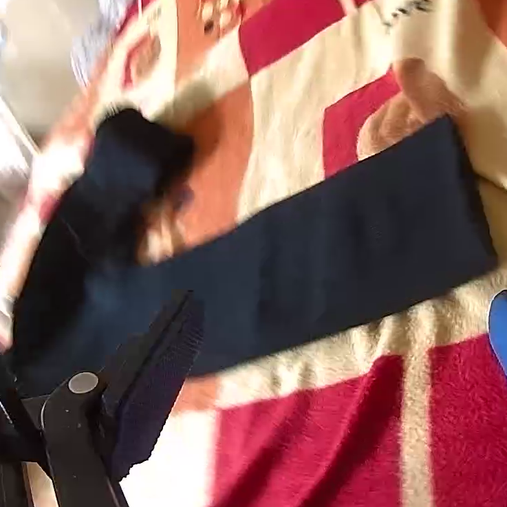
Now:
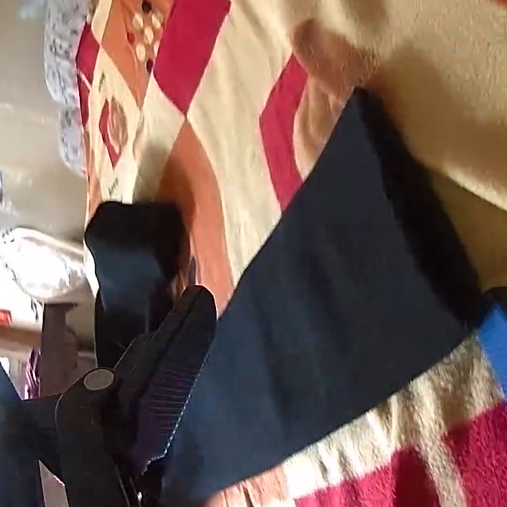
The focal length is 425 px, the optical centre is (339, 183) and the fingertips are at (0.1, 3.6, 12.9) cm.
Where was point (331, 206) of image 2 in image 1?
[391, 176]
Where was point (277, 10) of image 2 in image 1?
[391, 40]
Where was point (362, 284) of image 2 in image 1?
[397, 232]
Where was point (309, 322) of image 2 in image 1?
[327, 253]
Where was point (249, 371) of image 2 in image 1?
[230, 285]
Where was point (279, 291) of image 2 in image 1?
[305, 229]
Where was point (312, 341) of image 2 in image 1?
[324, 271]
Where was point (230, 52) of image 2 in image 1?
[323, 51]
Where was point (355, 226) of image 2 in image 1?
[408, 193]
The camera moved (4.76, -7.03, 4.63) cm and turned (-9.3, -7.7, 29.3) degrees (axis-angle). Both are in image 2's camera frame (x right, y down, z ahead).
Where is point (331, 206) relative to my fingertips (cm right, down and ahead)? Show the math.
In image 1: (391, 176)
Lens distortion: small
Corrected for the turn = (391, 176) rotated by (9.3, 7.7, -29.3) degrees = (421, 67)
Shift in y = 67 - 206 = -139 px
Pixels from centre = 67 - 183 = -116 px
Depth = (focal length * move down - pixels from centre * move ahead) / shift = (425 * (-7.03) - (-116) * 4.63) / (-139) = (-2987.75 - (-537.08)) / (-139) = -2450.67 / (-139) = 17.6 cm
Right of the camera = (x - centre x) * depth / focal length = (331 - 339) * 17.6 / 425 = -0.3 cm
Down from the camera = (y - centre y) * depth / focal length = (206 - 183) * 17.6 / 425 = 1.0 cm
Offset = (right, down, depth) - fingertips = (-0.3, 1.0, 17.6) - (0.1, 3.6, 12.9) = (-0.4, -2.6, 4.7) cm
Would closing now pinch that exact spot? no
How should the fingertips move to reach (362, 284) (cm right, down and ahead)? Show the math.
In image 1: (397, 232)
Lens distortion: small
Corrected for the turn = (397, 232) rotated by (9.3, 7.7, -29.3) degrees = (454, 116)
Shift in y = 116 - 284 = -168 px
Pixels from centre = 116 - 183 = -67 px
Depth = (focal length * move down - pixels from centre * move ahead) / shift = (425 * (-7.03) - (-67) * 4.63) / (-168) = (-2987.75 - (-310.21)) / (-168) = -2677.54 / (-168) = 15.9 cm
Right of the camera = (x - centre x) * depth / focal length = (362 - 339) * 15.9 / 425 = 0.9 cm
Down from the camera = (y - centre y) * depth / focal length = (284 - 183) * 15.9 / 425 = 3.8 cm
Offset = (right, down, depth) - fingertips = (0.9, 3.8, 15.9) - (0.1, 3.6, 12.9) = (0.8, 0.2, 3.0) cm
Would closing now pinch that exact spot? no
